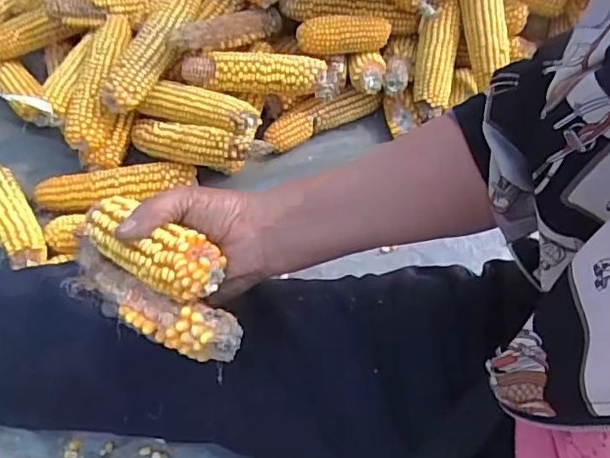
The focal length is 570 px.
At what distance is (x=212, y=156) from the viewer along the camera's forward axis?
67.4cm

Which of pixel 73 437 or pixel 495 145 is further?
pixel 73 437

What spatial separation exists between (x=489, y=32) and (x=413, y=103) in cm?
13.1

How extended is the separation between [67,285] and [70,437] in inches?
9.40

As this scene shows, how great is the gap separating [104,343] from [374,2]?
50.6 cm

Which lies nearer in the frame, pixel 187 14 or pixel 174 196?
pixel 174 196

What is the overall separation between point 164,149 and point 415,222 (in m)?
0.384

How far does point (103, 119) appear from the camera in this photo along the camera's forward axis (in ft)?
2.235

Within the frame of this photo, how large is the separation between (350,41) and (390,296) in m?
0.357

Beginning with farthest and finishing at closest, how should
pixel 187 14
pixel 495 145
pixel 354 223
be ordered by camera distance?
pixel 187 14 → pixel 354 223 → pixel 495 145

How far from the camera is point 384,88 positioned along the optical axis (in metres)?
0.729

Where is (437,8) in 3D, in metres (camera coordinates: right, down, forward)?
(0.170, -0.282, 0.704)

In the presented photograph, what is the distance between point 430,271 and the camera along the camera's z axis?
22.07 inches

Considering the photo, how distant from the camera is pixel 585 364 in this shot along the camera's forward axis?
286mm

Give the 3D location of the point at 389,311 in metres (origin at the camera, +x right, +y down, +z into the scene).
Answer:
(0.073, 0.070, 0.495)

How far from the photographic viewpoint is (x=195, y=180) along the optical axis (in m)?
0.717

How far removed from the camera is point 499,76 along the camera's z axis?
1.241ft

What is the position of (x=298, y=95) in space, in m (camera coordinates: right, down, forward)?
(-0.008, -0.168, 0.712)

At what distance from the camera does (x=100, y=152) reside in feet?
2.349

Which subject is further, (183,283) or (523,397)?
(183,283)

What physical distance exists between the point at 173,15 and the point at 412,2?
0.963ft

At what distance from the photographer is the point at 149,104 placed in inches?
27.38

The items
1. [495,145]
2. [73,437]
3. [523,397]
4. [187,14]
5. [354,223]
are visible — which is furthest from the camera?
[187,14]
